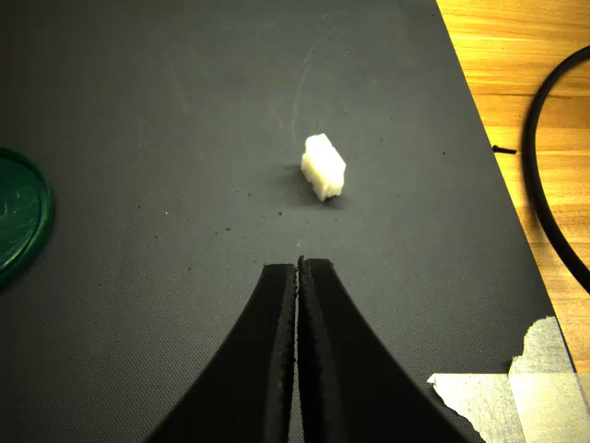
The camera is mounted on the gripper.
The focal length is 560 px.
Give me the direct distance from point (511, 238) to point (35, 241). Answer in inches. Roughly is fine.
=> 9 inches.
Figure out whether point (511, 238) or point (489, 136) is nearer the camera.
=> Point (511, 238).
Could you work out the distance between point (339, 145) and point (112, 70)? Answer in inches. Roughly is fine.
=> 5 inches.
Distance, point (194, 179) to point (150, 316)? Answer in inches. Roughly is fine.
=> 3 inches.
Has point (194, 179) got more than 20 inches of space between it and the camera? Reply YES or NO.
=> NO.
